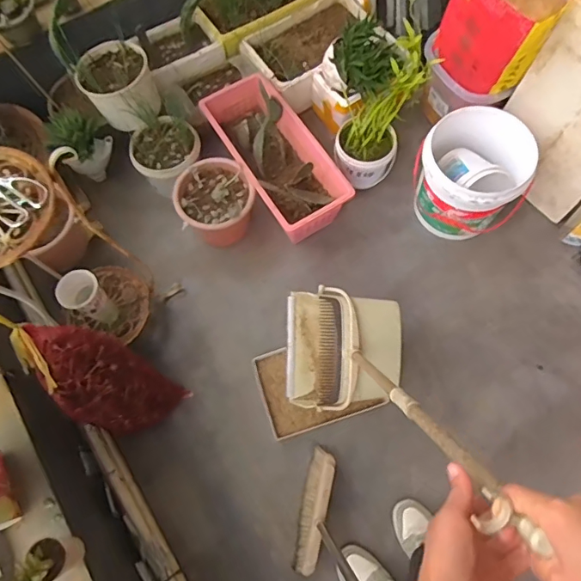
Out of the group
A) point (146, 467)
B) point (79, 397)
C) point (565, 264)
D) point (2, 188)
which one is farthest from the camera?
point (565, 264)

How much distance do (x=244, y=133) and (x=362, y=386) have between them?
2.546ft

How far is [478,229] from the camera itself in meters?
1.260

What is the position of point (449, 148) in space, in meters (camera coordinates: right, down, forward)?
(0.434, -0.389, 1.317)

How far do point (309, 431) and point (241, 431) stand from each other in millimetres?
165

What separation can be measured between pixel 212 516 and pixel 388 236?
0.844 m

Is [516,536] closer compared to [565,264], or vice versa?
[516,536]

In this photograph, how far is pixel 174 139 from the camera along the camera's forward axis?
1321 mm

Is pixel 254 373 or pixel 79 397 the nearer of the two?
pixel 79 397

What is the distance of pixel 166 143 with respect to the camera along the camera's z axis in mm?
1317

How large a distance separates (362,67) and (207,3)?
58.4cm

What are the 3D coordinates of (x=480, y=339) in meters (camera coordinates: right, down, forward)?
(0.490, 0.126, 1.244)

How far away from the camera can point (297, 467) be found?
44.74 inches

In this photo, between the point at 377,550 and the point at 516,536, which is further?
the point at 377,550

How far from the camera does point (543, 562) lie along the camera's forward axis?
0.348 meters

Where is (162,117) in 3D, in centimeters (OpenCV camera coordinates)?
(-34.8, -47.2, 131.2)

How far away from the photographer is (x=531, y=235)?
1.370 metres

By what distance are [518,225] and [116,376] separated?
1.142 m

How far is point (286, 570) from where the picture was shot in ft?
3.503

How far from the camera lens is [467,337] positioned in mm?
1237

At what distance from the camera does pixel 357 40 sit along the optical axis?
1.246 m

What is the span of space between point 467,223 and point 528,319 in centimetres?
31.2

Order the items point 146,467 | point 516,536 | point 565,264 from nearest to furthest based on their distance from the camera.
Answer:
point 516,536
point 146,467
point 565,264
